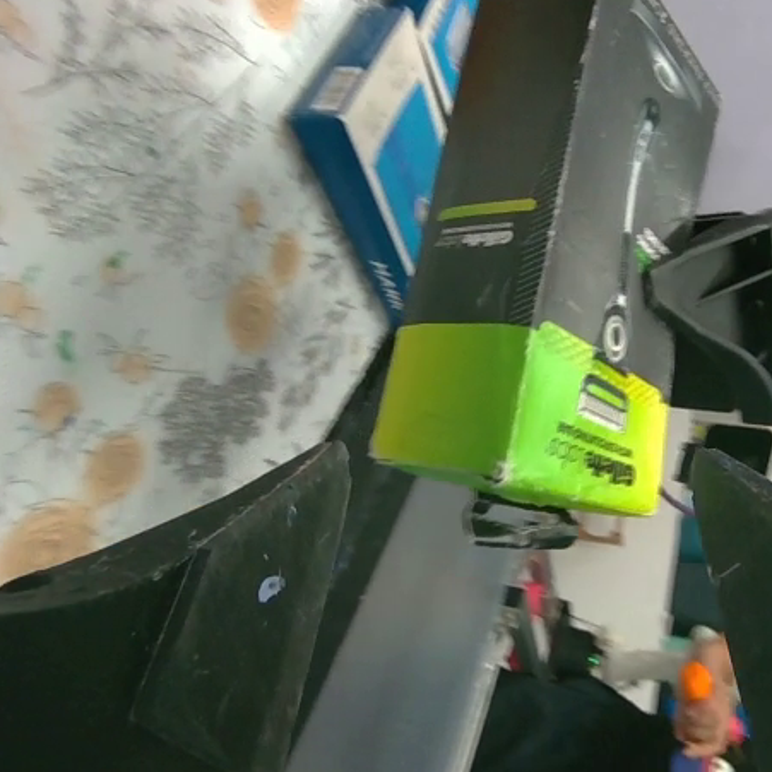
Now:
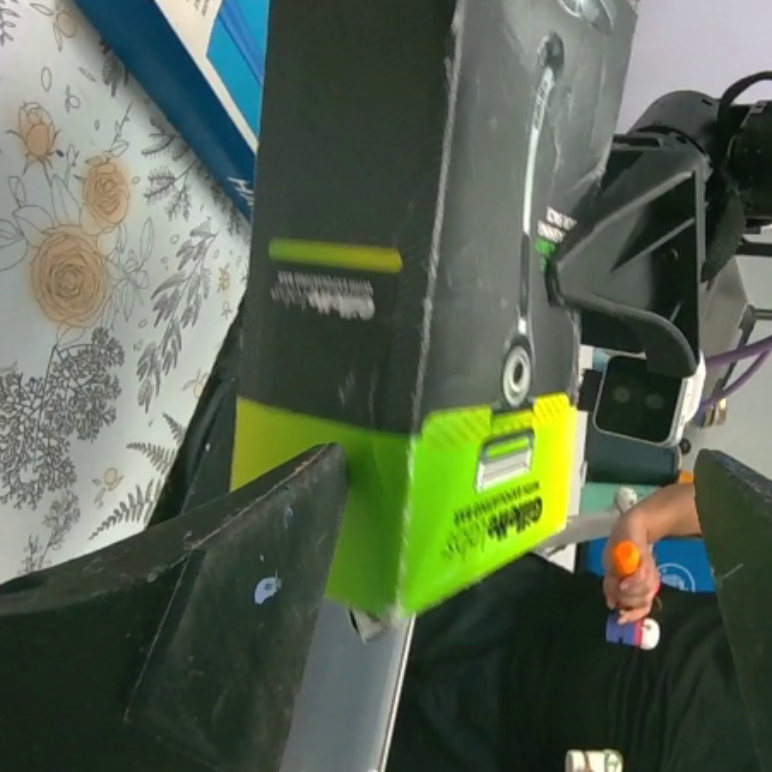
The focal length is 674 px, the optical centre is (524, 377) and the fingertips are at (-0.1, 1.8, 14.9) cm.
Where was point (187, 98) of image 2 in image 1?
[353, 197]
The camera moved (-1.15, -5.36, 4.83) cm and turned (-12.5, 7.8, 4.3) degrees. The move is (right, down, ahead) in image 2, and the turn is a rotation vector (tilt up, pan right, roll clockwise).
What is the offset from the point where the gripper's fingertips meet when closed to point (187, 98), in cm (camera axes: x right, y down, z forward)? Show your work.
In image 1: (353, 197)
Lens distortion: small
Corrected for the turn = (353, 197) rotated by (12.5, -7.8, -4.3) degrees = (209, 32)
Disparity in y = 32 − 98 = -66 px
Pixels from centre = 32 − 377 = -345 px
Depth = (focal length × move down − pixels from centre × move ahead) ÷ disparity = (674 × (-5.36) − (-345) × 4.83) ÷ (-66) = (-3612.64 − (-1666.35)) ÷ (-66) = -1946.29 ÷ (-66) = 29.5 cm
Right of the camera ≈ -15.0 cm
Down from the camera ≈ -12.4 cm
Offset = (right, down, depth) − fingertips = (-15.0, -12.4, 29.5) − (-0.1, 1.8, 14.9) = (-14.9, -14.2, 14.6) cm
Would the fingertips close on that exact spot? no
